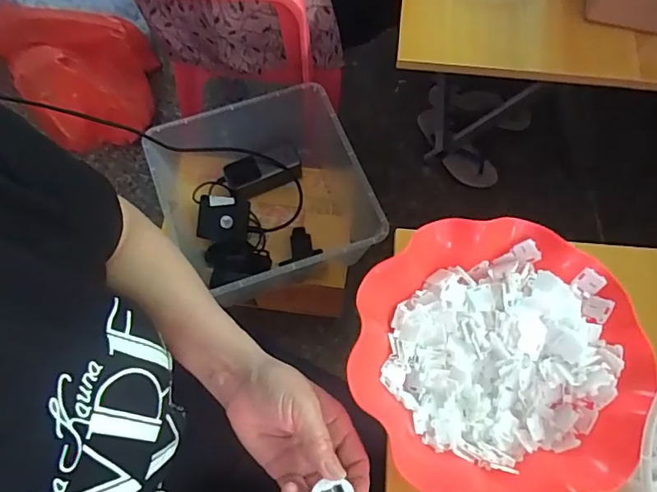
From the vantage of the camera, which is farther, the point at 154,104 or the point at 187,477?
the point at 154,104

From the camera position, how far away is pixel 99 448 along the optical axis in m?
0.294

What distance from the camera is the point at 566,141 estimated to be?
3.875ft

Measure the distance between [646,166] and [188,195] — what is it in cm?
99.6

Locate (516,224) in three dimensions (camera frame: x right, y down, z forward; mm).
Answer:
(163, -18, 437)

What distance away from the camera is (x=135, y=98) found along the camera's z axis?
1188 mm

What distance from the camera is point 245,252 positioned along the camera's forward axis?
835 millimetres

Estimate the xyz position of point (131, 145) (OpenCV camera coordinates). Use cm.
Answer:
(-46.7, -23.7, 118.4)

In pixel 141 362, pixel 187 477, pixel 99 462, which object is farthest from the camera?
pixel 187 477

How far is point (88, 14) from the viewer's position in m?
1.158

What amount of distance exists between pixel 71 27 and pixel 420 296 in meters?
1.101

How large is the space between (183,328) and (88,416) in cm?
14.7

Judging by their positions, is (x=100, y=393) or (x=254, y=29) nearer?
(x=100, y=393)

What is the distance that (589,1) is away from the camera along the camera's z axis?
0.653m

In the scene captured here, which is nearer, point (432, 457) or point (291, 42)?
point (432, 457)

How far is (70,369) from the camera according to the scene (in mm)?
281

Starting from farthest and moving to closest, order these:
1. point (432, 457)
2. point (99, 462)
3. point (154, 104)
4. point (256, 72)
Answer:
point (154, 104), point (256, 72), point (432, 457), point (99, 462)

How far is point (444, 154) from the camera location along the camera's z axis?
3.728 ft

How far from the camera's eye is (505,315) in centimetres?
41.2

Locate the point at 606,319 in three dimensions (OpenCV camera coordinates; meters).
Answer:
(0.224, 0.060, 0.407)

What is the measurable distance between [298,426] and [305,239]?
50.1cm

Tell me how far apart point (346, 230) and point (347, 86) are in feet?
2.031

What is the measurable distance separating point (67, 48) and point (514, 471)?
1204mm
